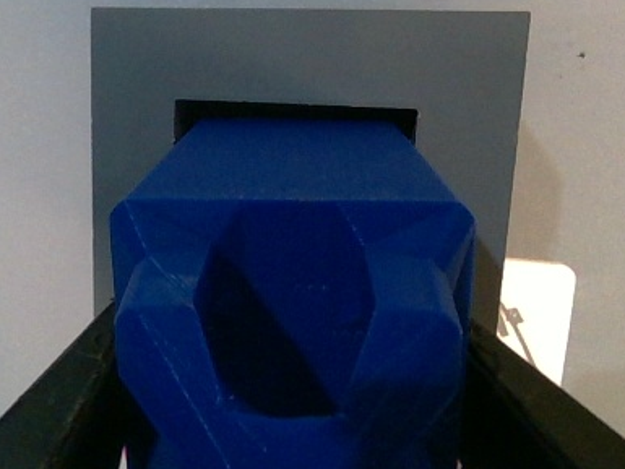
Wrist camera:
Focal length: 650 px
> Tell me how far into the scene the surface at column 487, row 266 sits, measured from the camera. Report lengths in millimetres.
129 millimetres
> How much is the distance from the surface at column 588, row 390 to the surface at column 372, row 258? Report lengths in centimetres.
16.7 centimetres
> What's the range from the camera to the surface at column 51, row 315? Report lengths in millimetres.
219 millimetres
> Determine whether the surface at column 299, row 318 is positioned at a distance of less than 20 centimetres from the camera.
yes
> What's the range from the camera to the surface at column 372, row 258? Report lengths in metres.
0.080 metres
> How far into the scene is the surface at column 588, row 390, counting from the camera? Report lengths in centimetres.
22.0 centimetres
